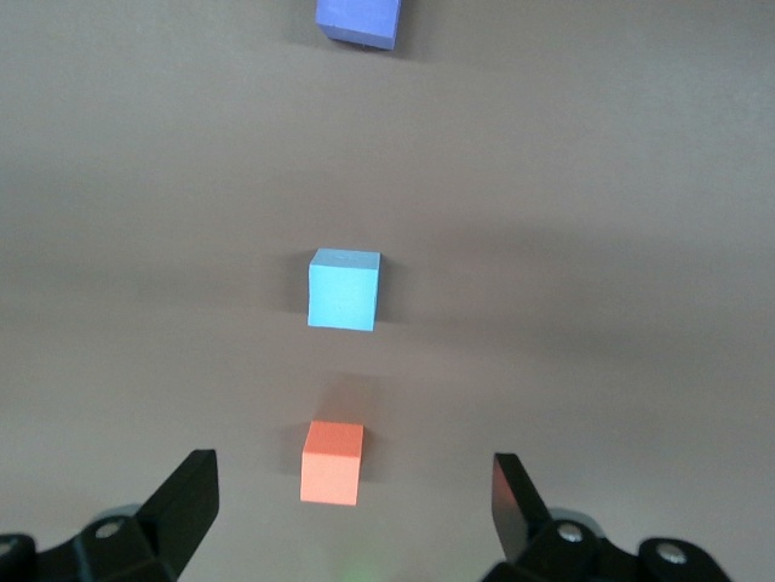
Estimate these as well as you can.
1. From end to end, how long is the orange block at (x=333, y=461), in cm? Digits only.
8.6
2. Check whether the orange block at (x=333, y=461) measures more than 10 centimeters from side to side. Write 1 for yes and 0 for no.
0
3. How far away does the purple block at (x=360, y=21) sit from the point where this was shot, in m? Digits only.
0.352
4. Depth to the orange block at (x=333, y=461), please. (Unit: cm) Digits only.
48.8
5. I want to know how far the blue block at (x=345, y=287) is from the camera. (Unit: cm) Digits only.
42.1
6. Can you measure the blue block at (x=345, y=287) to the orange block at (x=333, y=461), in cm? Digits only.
19.3
